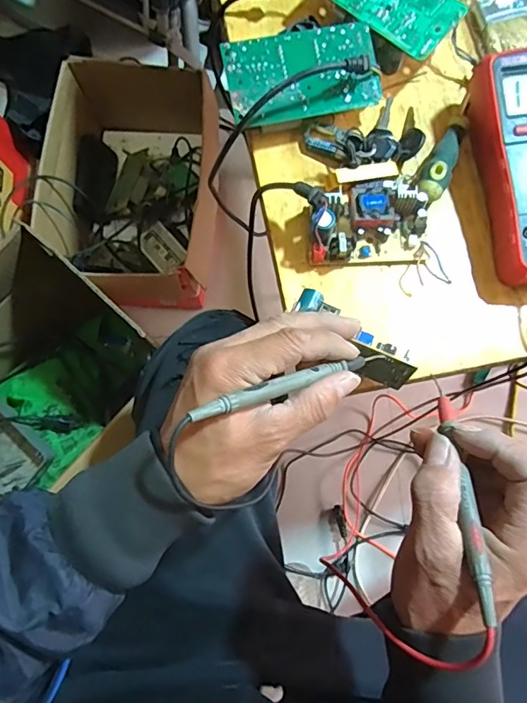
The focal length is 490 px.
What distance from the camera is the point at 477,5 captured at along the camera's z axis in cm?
44.1

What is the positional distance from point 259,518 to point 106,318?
1.909 ft

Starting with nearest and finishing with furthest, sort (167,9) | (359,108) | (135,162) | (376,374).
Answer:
(376,374)
(359,108)
(167,9)
(135,162)

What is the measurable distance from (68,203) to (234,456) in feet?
2.554

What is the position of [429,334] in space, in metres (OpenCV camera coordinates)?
(0.135, -0.013, 0.392)

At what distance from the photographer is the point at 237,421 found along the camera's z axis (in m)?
0.273

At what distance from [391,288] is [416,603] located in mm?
236

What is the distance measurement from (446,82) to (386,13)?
78 millimetres

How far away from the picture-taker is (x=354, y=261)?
1.320 feet

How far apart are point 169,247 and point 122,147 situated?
27.8cm

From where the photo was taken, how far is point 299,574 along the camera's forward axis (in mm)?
831

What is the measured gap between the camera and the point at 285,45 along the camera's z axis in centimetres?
41.0

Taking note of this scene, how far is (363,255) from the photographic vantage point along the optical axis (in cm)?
40.2

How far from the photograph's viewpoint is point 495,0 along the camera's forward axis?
440 millimetres

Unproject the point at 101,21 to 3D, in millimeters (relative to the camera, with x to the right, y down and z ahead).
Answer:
(-395, -806, 1242)

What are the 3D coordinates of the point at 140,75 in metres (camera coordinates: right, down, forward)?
(-0.220, -0.497, 0.911)

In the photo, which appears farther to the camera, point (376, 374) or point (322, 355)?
point (376, 374)

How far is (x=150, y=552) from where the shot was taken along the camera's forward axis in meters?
0.289

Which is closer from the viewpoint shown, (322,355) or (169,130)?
(322,355)

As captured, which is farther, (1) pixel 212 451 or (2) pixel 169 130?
(2) pixel 169 130

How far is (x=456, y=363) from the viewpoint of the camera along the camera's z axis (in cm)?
38.6

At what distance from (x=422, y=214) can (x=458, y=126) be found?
0.298ft

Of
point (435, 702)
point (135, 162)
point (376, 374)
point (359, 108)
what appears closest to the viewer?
point (435, 702)
